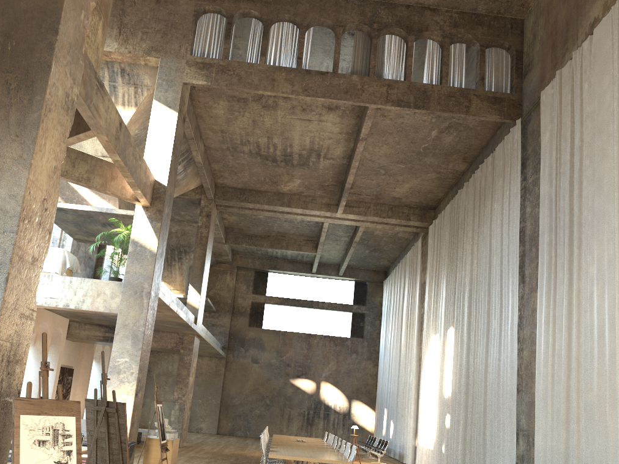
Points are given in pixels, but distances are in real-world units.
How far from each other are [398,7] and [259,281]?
17484mm

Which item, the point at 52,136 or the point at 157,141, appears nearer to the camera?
the point at 52,136

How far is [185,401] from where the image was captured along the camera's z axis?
17.6m

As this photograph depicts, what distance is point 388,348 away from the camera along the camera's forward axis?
2475cm

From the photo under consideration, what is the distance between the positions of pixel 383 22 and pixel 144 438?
49.2 ft

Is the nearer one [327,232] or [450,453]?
[450,453]

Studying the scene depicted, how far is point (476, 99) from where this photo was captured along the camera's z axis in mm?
13309

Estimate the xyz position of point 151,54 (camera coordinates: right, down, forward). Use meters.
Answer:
(-3.68, -4.08, 13.19)

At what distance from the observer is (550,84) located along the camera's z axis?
11.5 meters

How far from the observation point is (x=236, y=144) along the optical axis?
16.9 metres

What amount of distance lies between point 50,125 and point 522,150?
35.0ft

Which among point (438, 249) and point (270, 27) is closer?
point (270, 27)

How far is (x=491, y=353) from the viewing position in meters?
12.5

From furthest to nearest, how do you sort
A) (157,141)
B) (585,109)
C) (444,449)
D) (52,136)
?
(444,449), (157,141), (585,109), (52,136)

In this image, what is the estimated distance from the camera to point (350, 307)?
93.6 ft

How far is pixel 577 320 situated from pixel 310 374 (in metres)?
19.8

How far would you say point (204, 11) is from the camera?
1385 centimetres

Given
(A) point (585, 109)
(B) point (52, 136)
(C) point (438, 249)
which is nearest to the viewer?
(B) point (52, 136)

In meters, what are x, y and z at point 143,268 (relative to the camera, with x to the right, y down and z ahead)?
(-3.57, 0.79, 11.57)

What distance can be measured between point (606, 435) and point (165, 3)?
12.9m

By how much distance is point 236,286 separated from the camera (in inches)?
1125

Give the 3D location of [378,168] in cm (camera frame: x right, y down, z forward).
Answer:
(217, -199, 1749)

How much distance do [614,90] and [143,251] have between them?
30.4 feet
